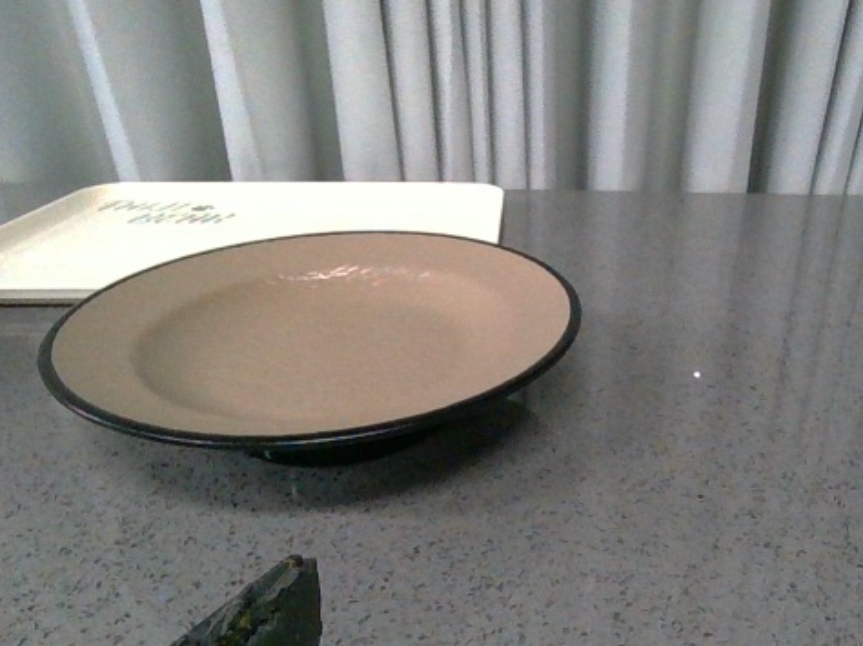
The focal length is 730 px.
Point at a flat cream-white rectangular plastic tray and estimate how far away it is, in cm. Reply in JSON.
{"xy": [228, 217], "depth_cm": 60.3}
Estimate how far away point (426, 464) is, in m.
0.301
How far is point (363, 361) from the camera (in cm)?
34.6
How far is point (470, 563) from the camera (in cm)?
25.1
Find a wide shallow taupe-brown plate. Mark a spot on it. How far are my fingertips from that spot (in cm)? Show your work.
Where the fingertips would meet: pixel (596, 579), depth ~ 10.0 cm
Wide shallow taupe-brown plate: pixel (312, 326), depth ~ 37.2 cm
Forward = object depth - fingertip depth = 37.2 - 10.0 = 27.2 cm
Right of the fingertips ~ -12.5 cm
Down from the fingertips ~ -6.9 cm
Distance = sqrt(forward**2 + right**2 + down**2) = sqrt(27.2**2 + (-12.5)**2 + (-6.9)**2) = 30.7 cm
